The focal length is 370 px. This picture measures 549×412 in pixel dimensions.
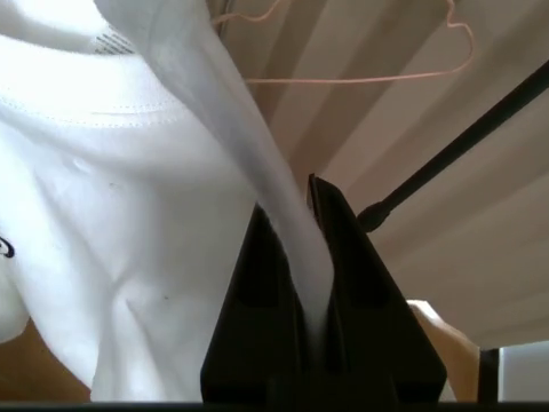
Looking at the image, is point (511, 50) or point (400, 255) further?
point (400, 255)

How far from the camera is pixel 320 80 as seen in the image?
0.854 m

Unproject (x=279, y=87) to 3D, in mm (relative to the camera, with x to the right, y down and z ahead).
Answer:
(15, -299, 930)

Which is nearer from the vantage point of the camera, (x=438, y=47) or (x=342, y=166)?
(x=438, y=47)

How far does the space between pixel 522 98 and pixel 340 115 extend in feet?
1.992

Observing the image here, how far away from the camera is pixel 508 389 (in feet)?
4.368

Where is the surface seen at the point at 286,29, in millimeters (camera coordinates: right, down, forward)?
(28, -390, 809)

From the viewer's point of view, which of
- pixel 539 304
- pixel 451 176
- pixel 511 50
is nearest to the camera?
pixel 511 50

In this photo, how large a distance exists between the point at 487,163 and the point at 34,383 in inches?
50.49

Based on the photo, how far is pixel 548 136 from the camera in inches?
29.50

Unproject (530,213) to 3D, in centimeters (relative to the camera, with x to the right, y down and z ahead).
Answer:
(64.3, 1.9, 91.4)

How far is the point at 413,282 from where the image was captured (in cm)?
135.5

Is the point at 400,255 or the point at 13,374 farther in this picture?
the point at 400,255

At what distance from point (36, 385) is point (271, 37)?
1.077 meters

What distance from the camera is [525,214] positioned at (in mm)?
923

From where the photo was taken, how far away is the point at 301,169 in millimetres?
1130

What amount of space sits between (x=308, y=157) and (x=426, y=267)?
0.576 metres

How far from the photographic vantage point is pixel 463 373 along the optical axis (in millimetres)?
1482

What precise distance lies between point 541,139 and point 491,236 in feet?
1.161

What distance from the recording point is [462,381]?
145.2 cm

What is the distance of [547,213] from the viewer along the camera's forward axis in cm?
89.5

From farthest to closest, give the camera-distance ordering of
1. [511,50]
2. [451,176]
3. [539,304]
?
1. [539,304]
2. [451,176]
3. [511,50]

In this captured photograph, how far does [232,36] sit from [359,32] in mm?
302
